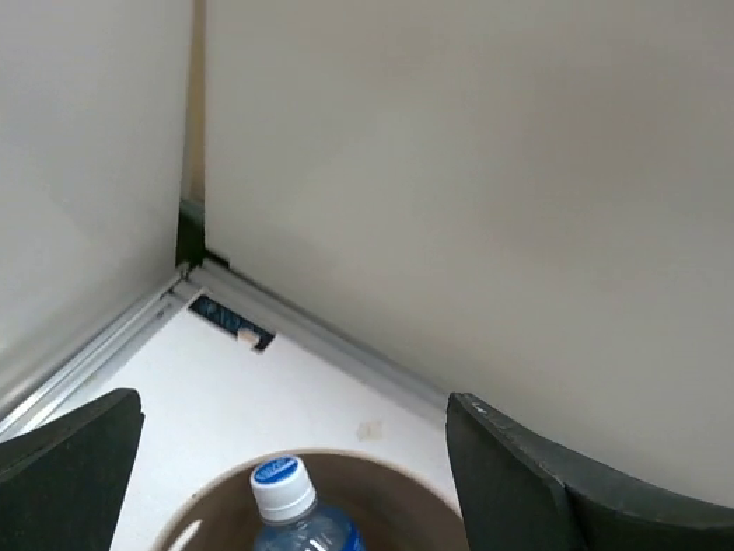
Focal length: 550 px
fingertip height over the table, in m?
About 0.395 m.
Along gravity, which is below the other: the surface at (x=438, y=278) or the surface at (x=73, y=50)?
The surface at (x=438, y=278).
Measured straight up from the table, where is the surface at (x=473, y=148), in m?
About 0.287 m.
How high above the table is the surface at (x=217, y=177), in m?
About 0.132 m.
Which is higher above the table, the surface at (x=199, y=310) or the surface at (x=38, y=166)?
The surface at (x=38, y=166).
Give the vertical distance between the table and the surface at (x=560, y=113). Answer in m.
About 0.339 m.
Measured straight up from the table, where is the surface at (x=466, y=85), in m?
About 0.331 m.
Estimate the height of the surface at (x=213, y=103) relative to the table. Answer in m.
About 0.219 m.
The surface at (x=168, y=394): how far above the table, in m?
About 0.000 m.
